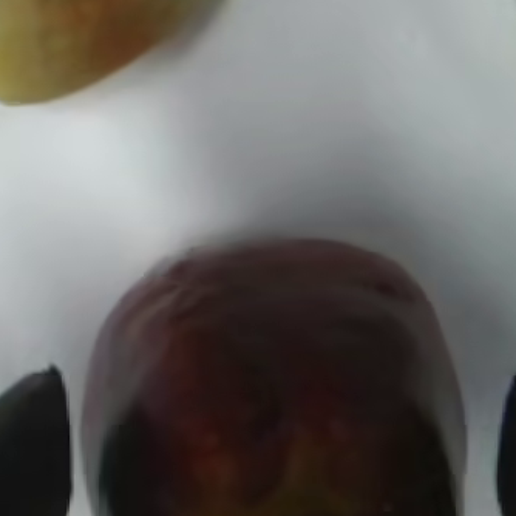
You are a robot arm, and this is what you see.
Input: Give the up/down error between the gripper's forward axis and the apple at pixel (274, 424), measured in the wrist camera view.
Output: Up: 18 mm
